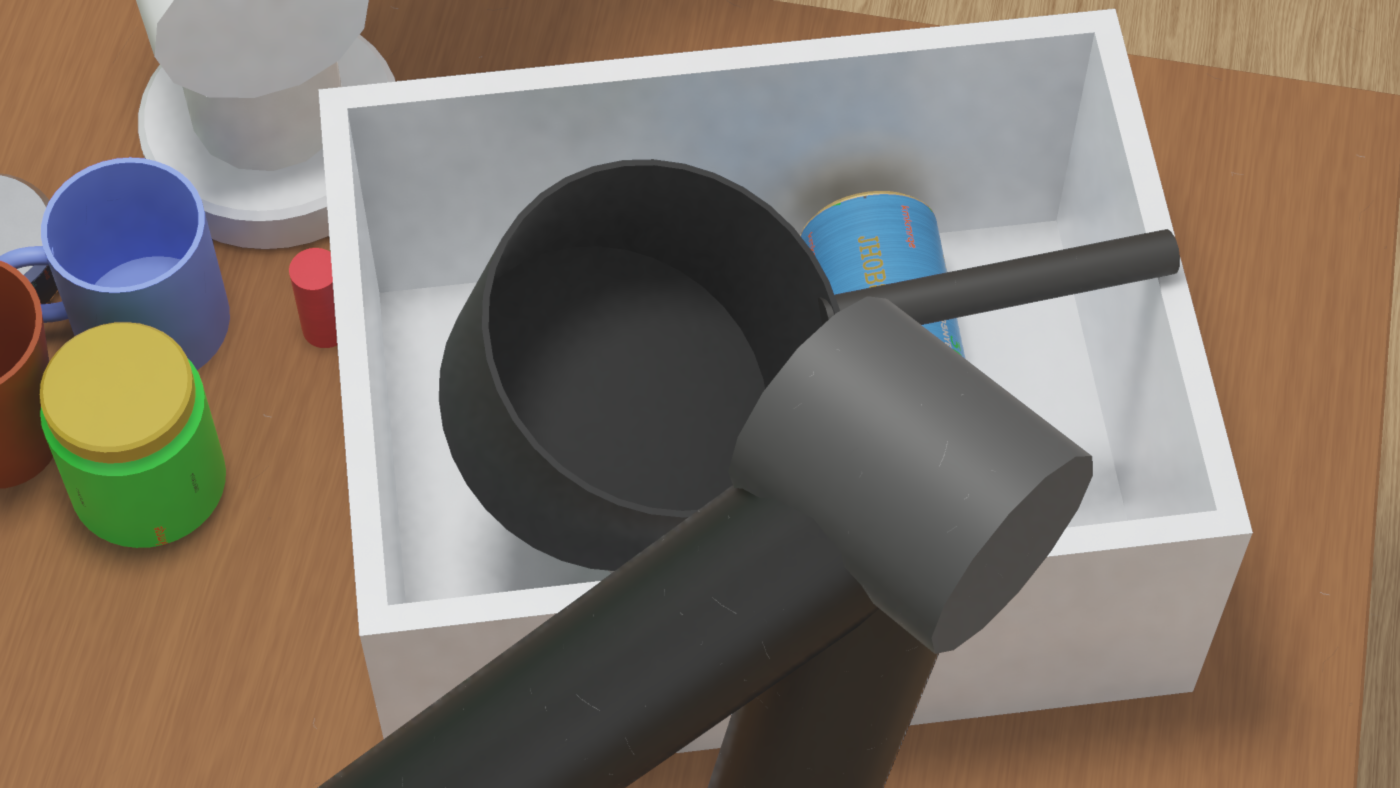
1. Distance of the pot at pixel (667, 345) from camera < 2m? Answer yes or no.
yes
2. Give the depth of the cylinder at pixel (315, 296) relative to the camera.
~1.45m
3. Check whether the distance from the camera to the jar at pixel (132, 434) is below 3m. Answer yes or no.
yes
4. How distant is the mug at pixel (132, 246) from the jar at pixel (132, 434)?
~0.19m
